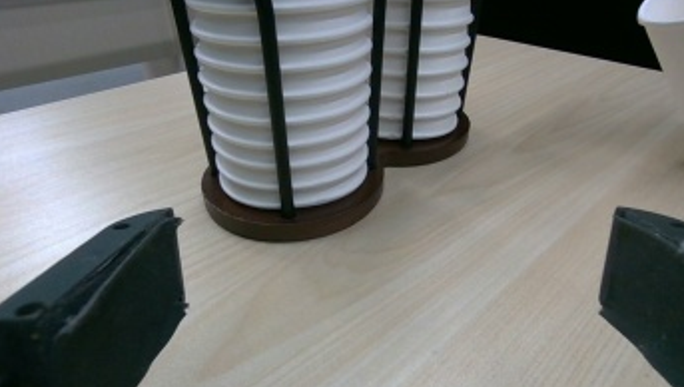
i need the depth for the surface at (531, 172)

27.4 centimetres

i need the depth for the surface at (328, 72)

19.2 centimetres

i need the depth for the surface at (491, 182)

26.5 centimetres

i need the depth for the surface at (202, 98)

22.6 centimetres

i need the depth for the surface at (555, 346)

16.4 centimetres

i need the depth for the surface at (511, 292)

18.9 centimetres

